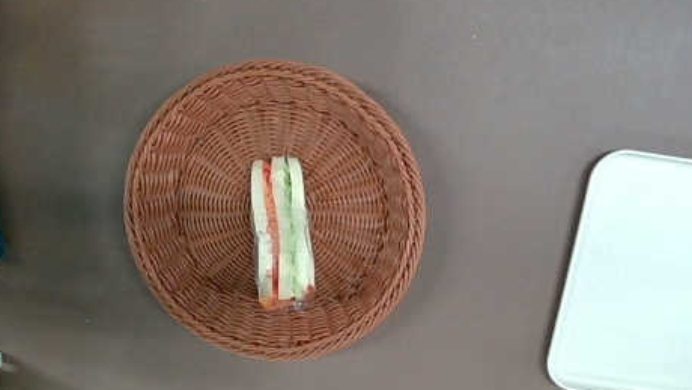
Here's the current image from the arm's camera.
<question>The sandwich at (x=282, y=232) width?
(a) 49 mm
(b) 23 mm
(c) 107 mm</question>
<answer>(a)</answer>
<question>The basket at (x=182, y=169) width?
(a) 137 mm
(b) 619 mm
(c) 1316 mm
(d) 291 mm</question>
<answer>(d)</answer>
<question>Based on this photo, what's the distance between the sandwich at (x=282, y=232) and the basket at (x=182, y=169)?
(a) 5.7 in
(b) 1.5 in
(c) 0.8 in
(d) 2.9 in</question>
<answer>(a)</answer>
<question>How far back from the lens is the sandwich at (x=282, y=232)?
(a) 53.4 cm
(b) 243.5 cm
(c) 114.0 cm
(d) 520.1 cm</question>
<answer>(a)</answer>
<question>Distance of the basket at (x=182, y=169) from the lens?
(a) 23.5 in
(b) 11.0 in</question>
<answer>(a)</answer>
